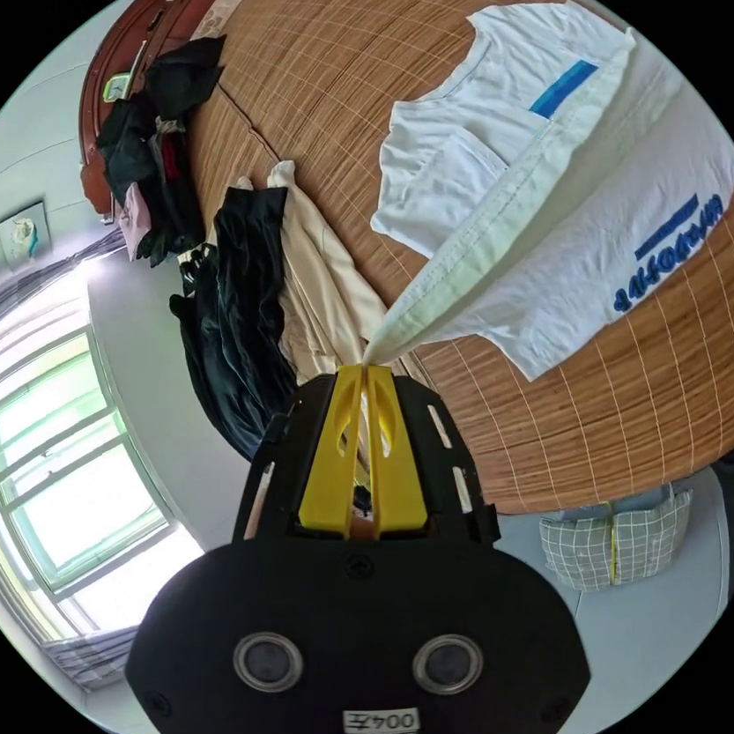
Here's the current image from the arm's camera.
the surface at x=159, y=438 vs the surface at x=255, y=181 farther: the surface at x=159, y=438
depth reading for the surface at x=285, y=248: 18.6 inches
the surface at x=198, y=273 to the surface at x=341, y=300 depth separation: 12.0 inches
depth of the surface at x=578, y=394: 11.3 inches
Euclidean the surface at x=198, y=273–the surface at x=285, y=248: 23.2 inches
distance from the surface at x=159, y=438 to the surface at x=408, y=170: 75.6 inches
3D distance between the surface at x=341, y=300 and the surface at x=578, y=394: 17.7 inches
